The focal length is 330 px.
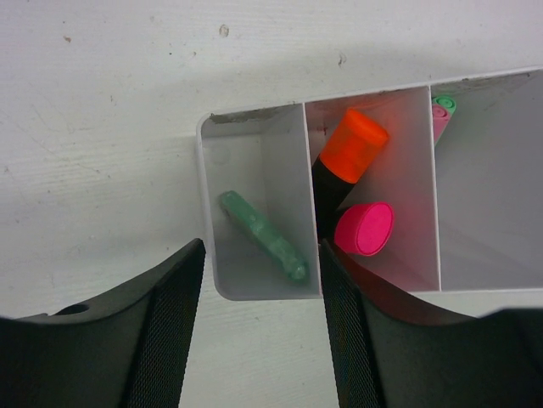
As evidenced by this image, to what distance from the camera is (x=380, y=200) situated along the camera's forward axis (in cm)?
18.0

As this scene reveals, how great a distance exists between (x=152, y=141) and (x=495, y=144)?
200mm

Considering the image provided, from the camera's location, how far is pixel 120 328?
67 millimetres

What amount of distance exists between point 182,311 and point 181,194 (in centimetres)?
12.7

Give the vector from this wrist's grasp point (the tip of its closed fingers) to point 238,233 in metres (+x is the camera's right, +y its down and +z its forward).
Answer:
(-0.019, -0.005, 0.088)

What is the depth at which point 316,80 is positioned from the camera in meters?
0.246

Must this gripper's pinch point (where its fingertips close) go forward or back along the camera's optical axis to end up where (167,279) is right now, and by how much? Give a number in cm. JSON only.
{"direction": "back", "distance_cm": 5.1}

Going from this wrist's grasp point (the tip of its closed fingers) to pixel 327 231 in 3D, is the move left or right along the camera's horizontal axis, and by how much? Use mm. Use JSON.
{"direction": "right", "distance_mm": 38}

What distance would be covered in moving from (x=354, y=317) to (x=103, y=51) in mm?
220

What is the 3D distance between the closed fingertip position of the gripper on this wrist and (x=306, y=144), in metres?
0.057

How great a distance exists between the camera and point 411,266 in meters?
0.164

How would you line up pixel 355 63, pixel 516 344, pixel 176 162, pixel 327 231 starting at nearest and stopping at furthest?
pixel 516 344 < pixel 327 231 < pixel 176 162 < pixel 355 63

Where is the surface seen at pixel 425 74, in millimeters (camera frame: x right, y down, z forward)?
(123, -109, 270)

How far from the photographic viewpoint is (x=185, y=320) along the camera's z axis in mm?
116

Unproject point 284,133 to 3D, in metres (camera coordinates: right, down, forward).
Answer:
(0.004, -0.038, 0.174)

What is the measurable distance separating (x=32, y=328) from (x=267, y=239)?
0.143m

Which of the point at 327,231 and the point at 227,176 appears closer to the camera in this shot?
the point at 327,231

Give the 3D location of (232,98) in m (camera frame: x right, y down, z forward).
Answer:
(-0.031, -0.076, 0.231)

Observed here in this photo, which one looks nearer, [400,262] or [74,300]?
[400,262]

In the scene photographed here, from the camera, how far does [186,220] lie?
0.229 metres

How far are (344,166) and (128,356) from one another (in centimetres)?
14.1

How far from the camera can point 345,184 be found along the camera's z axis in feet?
0.609

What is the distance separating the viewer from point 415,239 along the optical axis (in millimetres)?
159

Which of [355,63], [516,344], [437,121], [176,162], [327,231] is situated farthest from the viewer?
[355,63]

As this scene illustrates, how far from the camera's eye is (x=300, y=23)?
0.240 m

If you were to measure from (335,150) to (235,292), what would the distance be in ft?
0.303
